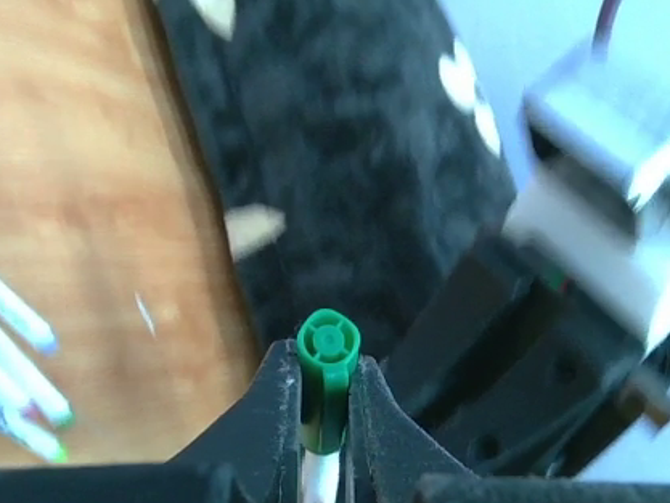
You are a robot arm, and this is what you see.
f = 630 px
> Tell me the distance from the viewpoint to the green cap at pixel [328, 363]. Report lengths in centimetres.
12.6
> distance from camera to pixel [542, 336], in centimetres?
17.2
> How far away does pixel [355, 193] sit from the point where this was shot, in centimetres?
45.6
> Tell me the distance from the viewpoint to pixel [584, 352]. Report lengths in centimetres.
16.4
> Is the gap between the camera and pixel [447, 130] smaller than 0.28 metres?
No
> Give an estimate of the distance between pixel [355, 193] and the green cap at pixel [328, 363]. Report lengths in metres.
0.337
